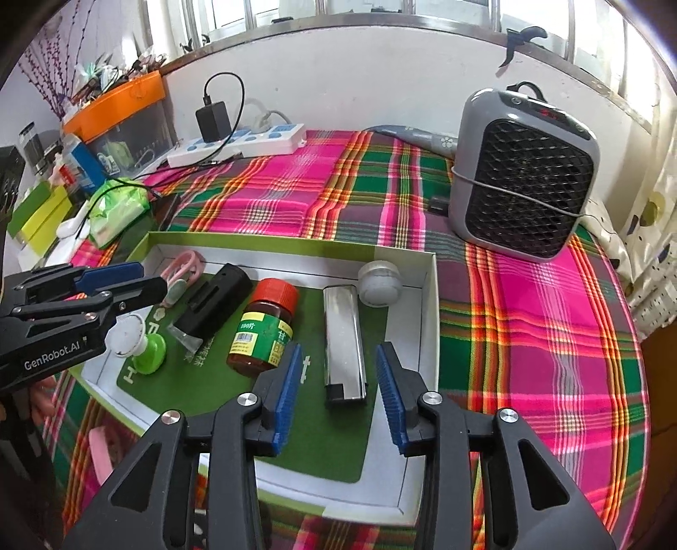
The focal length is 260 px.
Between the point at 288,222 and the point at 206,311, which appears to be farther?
the point at 288,222

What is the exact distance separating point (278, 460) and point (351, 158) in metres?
0.331

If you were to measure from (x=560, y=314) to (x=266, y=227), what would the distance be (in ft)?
0.890

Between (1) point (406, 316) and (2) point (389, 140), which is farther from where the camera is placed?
(2) point (389, 140)

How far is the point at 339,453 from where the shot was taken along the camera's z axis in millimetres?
116

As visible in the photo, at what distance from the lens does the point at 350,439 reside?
0.395ft

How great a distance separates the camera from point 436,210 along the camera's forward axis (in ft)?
0.766

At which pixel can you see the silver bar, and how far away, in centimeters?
(344,339), 14.6 centimeters

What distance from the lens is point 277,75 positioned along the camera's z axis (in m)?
0.348

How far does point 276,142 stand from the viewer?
324mm

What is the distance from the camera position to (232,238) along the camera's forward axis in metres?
0.177

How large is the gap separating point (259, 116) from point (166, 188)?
18.7cm

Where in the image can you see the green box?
[430, 296]

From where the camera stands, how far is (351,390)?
12.7cm

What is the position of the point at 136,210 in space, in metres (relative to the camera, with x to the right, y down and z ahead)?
(-0.254, -0.094, 0.249)

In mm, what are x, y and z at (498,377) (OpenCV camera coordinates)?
(101, 58, 132)

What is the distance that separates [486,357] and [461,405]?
0.120 feet

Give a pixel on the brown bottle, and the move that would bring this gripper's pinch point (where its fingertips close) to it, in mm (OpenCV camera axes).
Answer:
(262, 328), offset (-39, -13, 1)

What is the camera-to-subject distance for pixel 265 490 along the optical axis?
10.2 centimetres

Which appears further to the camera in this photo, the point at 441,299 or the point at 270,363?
the point at 441,299
